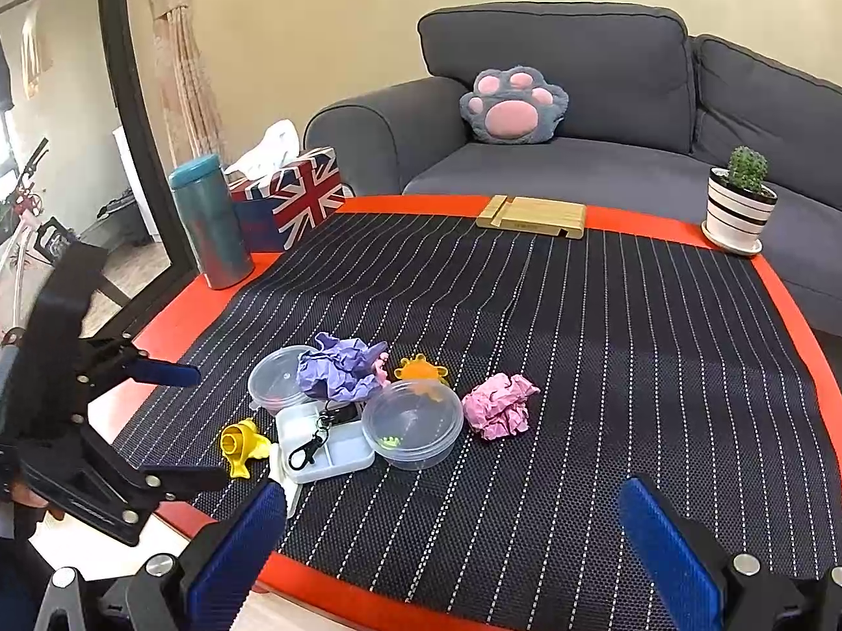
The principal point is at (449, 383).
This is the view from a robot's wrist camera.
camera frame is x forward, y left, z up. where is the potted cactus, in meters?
(0.344, -0.335, 0.189)
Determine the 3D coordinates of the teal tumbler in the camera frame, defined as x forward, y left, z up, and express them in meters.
(0.374, 0.270, 0.163)
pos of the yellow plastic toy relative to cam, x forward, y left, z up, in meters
(0.233, 0.135, -0.051)
